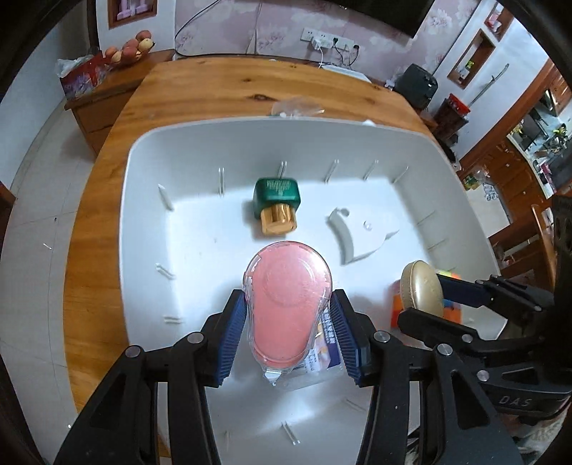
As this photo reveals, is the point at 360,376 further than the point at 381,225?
No

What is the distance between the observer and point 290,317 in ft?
0.35

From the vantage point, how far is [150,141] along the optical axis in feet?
0.40

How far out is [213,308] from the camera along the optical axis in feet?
0.54

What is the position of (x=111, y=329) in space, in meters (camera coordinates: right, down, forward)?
(-0.153, 0.079, 0.134)

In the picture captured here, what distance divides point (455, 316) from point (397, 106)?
19.79 inches

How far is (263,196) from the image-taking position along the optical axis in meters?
0.17

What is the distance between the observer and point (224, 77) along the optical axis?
308mm

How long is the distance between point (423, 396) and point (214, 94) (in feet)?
1.31

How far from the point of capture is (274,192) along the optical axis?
0.17 m

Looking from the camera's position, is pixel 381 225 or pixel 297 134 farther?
pixel 381 225

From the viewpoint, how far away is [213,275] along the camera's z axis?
176 millimetres

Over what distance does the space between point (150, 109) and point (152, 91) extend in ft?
0.22

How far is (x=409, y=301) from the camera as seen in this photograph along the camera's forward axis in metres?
0.12

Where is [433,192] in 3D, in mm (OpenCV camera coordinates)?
(181, -57, 223)

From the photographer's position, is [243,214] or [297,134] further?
[243,214]

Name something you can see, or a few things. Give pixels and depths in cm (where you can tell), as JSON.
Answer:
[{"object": "gold cap", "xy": [279, 221], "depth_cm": 17.6}, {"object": "clear lid", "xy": [297, 107]}, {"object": "wooden table", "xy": [222, 89], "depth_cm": 28.8}, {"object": "white bin", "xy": [143, 215], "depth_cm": 13.7}, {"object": "gold tin", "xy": [422, 290], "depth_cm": 12.0}]

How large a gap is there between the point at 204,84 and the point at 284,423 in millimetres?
468
